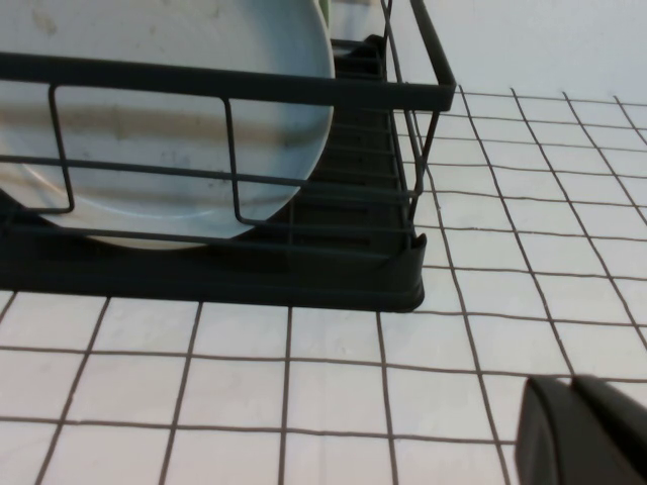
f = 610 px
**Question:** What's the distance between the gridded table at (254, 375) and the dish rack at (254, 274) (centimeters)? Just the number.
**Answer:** 6.2

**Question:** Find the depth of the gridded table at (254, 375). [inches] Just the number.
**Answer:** 12.2

